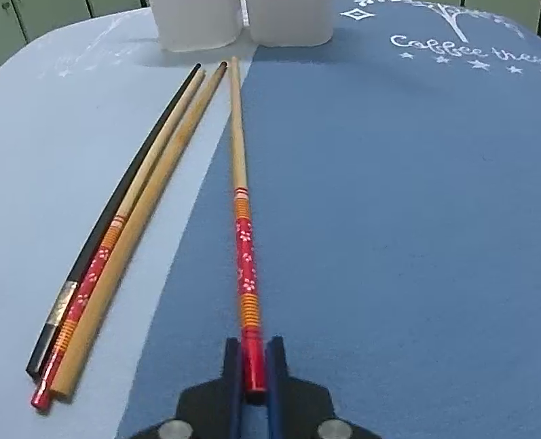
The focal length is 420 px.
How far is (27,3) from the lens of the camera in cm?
130.5

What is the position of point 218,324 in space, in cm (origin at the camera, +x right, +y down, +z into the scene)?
(-1.7, 3.5, 13.5)

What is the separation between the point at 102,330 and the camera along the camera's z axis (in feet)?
0.447

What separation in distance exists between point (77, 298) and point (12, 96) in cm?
27.4

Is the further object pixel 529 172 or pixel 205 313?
pixel 529 172

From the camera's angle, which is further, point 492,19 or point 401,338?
point 492,19

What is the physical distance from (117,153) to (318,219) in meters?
0.120

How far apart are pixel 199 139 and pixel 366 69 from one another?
0.126m

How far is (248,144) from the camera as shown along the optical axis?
20.8 centimetres

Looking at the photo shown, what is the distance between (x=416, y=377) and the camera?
0.115m

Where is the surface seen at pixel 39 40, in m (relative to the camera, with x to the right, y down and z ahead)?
(-0.286, -0.232, 0.431)

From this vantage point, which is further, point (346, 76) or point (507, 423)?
point (346, 76)

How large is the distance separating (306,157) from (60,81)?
0.800 feet

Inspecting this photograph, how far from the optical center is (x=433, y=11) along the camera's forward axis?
354mm

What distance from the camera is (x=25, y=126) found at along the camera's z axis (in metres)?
0.261

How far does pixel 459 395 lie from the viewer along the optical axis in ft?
0.358

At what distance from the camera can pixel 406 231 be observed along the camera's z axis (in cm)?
15.8

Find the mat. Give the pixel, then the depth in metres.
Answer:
[455, 213], 0.163 metres
